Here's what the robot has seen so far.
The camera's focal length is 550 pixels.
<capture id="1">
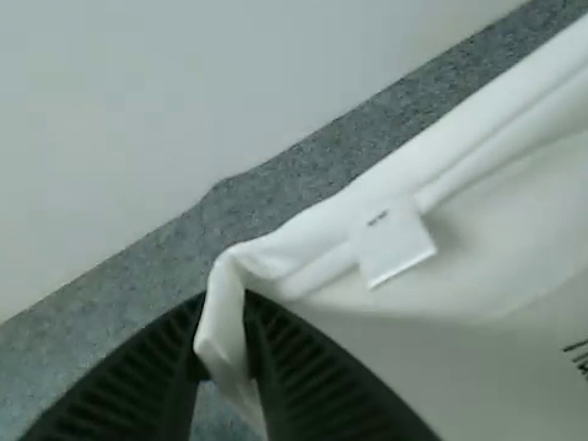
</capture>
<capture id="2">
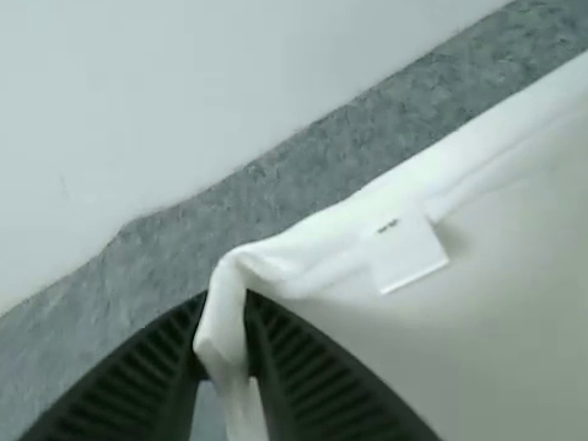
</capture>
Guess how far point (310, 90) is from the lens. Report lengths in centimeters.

30.4 cm.

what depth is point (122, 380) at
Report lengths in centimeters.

9.5 cm.

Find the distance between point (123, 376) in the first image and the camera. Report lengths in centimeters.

9.7 cm.

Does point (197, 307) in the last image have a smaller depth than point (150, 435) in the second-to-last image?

No.

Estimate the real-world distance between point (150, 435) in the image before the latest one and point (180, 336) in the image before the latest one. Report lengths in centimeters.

2.8 cm.

